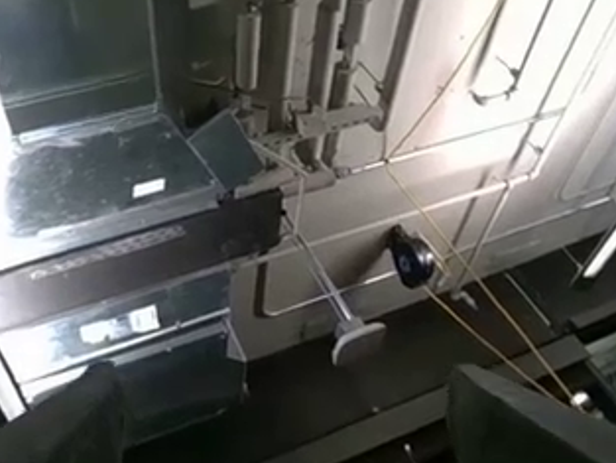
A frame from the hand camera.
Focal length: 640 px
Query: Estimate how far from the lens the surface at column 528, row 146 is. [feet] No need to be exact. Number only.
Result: 12
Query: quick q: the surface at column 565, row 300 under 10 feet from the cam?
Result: No
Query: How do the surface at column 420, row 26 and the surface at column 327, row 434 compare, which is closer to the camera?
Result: surface at column 420, row 26
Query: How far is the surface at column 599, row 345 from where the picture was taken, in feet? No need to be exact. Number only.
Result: 16
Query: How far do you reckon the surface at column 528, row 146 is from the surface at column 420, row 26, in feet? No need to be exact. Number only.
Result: 4
